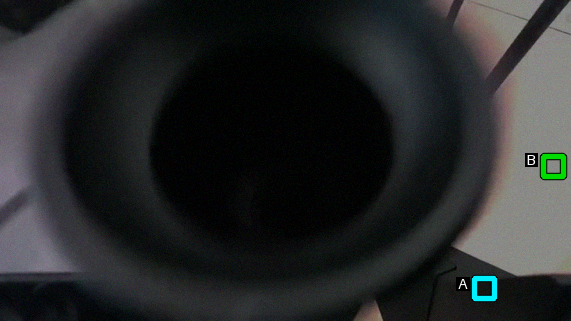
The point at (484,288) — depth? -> approximately 1.8 inches
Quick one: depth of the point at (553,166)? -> approximately 7.4 inches
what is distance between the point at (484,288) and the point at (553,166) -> approximately 8.0 inches
